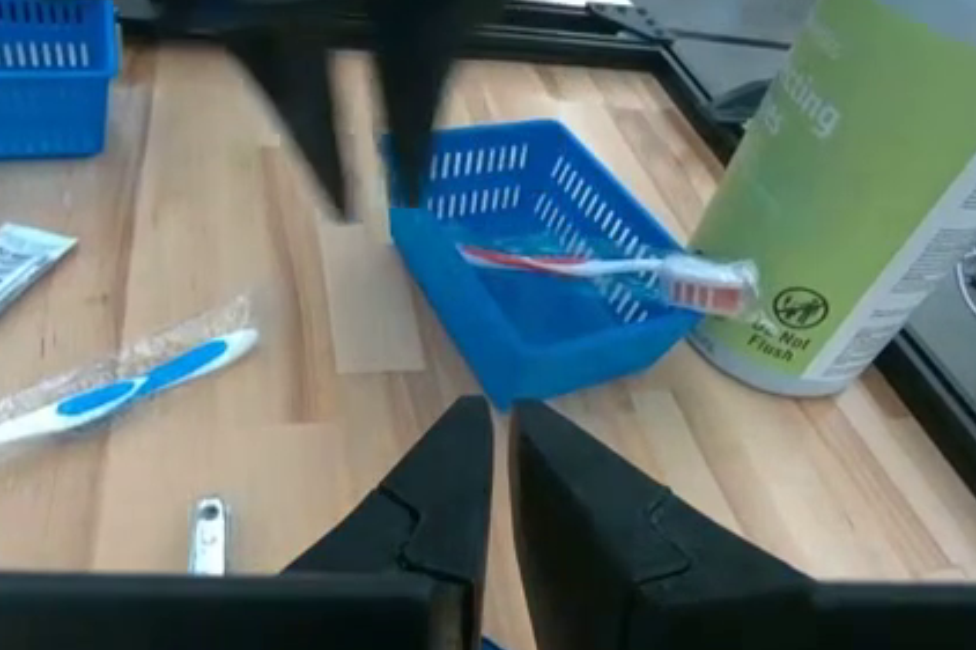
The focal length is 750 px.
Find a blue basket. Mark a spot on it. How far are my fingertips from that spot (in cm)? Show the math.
Where the fingertips would meet: at (513, 423), depth ≈ 10.9 cm
Blue basket: at (588, 348), depth ≈ 30.0 cm
Ahead = object depth - fingertip depth = 30.0 - 10.9 = 19.1 cm
Right of the fingertips ≈ 4.9 cm
Down from the fingertips ≈ 0.2 cm
Distance = sqrt(ahead^2 + right^2 + down^2) = sqrt(19.1^2 + 4.9^2 + 0.2^2) = 19.7 cm
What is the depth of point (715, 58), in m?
2.79
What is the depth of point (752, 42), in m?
2.98
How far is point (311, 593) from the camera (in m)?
0.03
